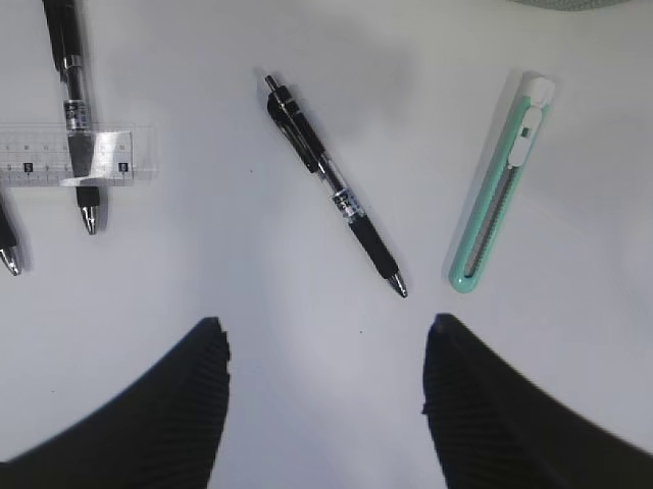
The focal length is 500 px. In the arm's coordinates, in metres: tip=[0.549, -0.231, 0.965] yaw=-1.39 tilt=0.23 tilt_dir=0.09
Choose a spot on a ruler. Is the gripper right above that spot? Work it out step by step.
Ruler: at (35, 157)
Where the gripper would land: (311, 209)
Error right in the picture ≈ -0.148 m
Error up in the picture ≈ 0.030 m
Picture right, in the arm's axes = (cos(yaw), sin(yaw)) = (cos(-1.39), sin(-1.39)) = (0.180, -0.984)
Picture up, in the arm's axes = (-sin(yaw), cos(yaw)) = (0.984, 0.180)
Move = error right × picture right + error up × picture up = -0.148 × (0.180, -0.984) + 0.030 × (0.984, 0.180) = (0.003, 0.151) m
Goal = tip + move = (0.549, -0.231) + (0.003, 0.151) = (0.552, -0.080) m
Length of the move = √(0.003² + 0.151²) = 0.151 m
Lined up (within 0.02 m)? 0.151 ≥ 0.02, so no
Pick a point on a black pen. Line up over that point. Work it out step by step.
Black pen: at (284, 111)
Where the gripper would land: (311, 209)
Error right in the picture ≈ -0.014 m
Error up in the picture ≈ 0.055 m
Picture right, in the arm's axes = (cos(yaw), sin(yaw)) = (cos(-1.39), sin(-1.39)) = (0.180, -0.984)
Picture up, in the arm's axes = (-sin(yaw), cos(yaw)) = (0.984, 0.180)
Move = error right × picture right + error up × picture up = -0.014 × (0.180, -0.984) + 0.055 × (0.984, 0.180) = (0.052, 0.024) m
Goal = tip + move = (0.549, -0.231) + (0.052, 0.024) = (0.601, -0.207) m
Length of the move = √(0.052² + 0.024²) = 0.057 m
Lined up before moving (within 0.02 m)? 0.057 ≥ 0.02, so no
